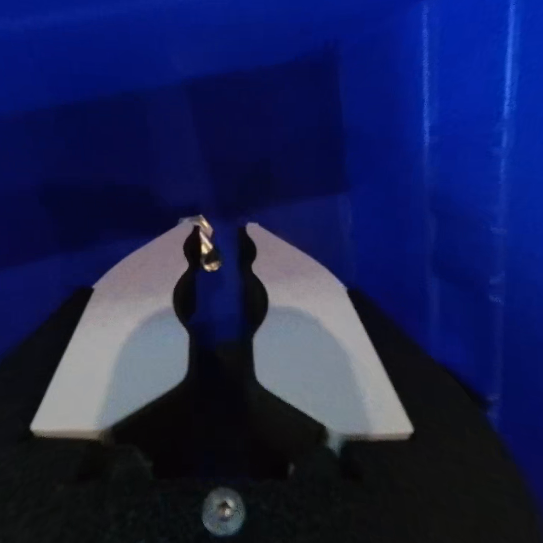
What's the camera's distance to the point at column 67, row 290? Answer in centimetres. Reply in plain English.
Looking through the camera, the point at column 67, row 290 is about 16.0 centimetres away.

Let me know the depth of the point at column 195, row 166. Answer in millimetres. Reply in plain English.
The distance from the camera to the point at column 195, row 166 is 159 millimetres.

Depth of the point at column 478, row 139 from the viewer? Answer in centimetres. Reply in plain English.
The point at column 478, row 139 lies at roughly 11.9 centimetres from the camera.

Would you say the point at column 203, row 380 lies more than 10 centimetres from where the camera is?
Yes

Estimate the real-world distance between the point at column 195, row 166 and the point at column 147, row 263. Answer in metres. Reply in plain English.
Taking depth into account, the point at column 195, row 166 and the point at column 147, row 263 are 0.073 metres apart.

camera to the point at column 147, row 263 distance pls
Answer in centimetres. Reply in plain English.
The estimated depth of the point at column 147, row 263 from the camera is 10.1 centimetres.

